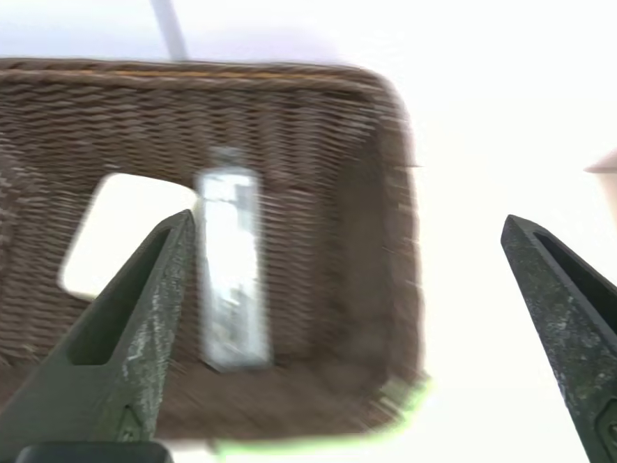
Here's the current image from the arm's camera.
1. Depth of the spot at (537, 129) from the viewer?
12.4 in.
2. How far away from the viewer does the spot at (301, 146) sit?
11.9 in.
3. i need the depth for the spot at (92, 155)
12.2 in.
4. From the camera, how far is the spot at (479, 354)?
11.7 in.
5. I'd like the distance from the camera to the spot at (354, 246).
11.2 in.
